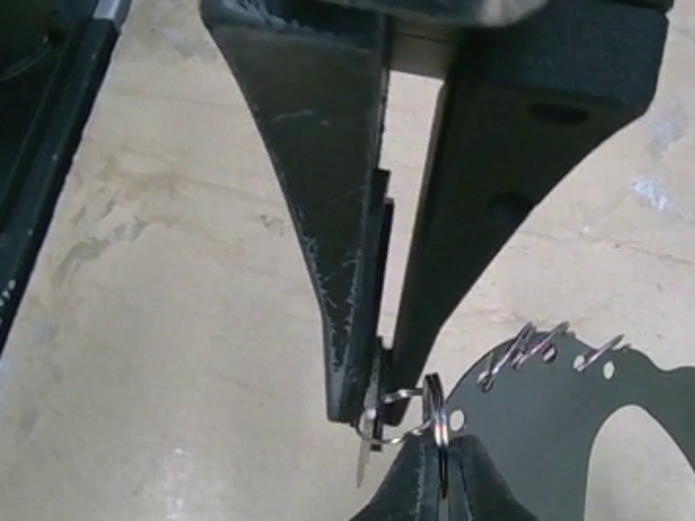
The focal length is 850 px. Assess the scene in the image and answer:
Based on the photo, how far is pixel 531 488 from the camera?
0.577 ft

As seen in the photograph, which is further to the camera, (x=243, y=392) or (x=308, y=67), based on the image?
(x=243, y=392)

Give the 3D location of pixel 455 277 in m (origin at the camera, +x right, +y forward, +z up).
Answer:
(0.020, 0.152, -0.003)

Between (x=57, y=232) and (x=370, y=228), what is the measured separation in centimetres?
24.8

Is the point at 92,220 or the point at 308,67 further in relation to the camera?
the point at 92,220

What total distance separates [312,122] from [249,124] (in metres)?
0.269

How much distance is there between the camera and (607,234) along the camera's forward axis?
334mm

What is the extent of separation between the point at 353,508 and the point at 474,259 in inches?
6.30

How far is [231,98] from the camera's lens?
0.398 m

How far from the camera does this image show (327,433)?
30.0cm

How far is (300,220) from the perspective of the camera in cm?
14.9

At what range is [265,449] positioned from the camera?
0.983 ft

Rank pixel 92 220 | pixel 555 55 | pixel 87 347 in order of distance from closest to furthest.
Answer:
pixel 555 55
pixel 87 347
pixel 92 220

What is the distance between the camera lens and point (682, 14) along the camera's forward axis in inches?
15.79

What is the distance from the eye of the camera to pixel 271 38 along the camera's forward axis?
0.103 meters

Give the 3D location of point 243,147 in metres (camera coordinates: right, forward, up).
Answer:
(-0.044, 0.381, 0.049)

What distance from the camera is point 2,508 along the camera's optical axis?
0.983 feet

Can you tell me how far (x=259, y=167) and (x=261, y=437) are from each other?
0.124 m

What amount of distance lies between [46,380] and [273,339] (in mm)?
83

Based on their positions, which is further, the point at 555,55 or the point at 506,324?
the point at 506,324

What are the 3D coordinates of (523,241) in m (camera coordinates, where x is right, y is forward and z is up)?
(0.071, 0.336, 0.007)

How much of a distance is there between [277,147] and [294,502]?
0.184 metres

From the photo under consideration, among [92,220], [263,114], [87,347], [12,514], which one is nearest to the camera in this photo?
[263,114]
